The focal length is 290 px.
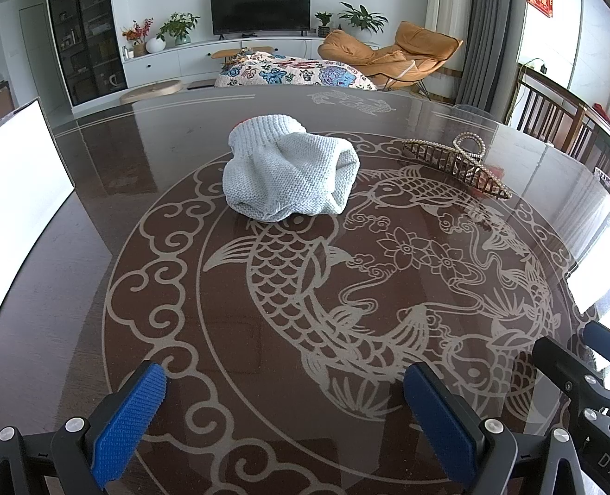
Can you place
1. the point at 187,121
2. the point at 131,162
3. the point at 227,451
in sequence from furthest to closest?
the point at 187,121 → the point at 131,162 → the point at 227,451

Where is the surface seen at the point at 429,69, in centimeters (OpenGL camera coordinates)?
(81.5, 116.8, -144.9)

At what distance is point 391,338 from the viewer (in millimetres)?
123

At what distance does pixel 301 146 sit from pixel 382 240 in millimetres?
71

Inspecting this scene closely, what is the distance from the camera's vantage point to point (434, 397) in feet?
0.265

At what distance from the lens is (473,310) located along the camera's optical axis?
136mm

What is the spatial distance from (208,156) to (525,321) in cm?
26.6

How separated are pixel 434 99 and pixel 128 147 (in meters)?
2.723

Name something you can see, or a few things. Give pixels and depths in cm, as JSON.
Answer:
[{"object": "table", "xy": [72, 313], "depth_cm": 11.8}, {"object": "rolled sock", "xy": [289, 172], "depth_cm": 14.2}]

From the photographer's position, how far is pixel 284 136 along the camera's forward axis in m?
0.158

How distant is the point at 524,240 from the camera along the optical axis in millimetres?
184

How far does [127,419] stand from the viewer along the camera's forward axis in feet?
0.213

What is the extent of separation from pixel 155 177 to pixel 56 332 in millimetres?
143

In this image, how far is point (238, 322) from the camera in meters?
0.125

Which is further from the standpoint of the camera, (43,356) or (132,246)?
(132,246)

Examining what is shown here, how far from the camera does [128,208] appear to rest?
179mm

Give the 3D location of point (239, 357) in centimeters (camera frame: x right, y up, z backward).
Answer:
(-2.8, -4.7, -11.3)

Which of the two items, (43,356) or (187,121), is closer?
(43,356)
